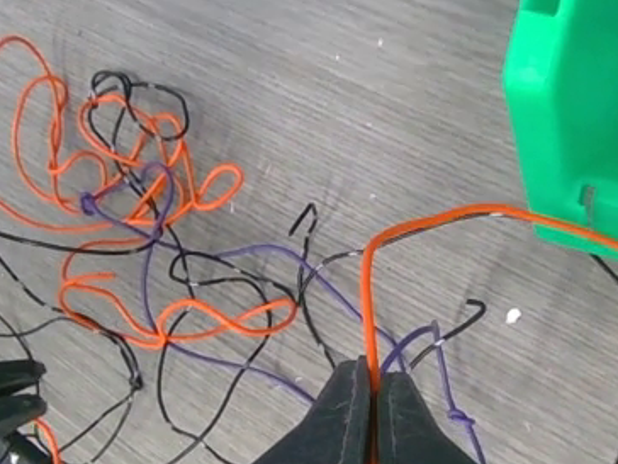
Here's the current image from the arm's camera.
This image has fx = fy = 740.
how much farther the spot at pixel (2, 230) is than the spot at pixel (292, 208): 0.097m
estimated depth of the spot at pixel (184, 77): 0.286m
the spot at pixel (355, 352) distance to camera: 0.264m
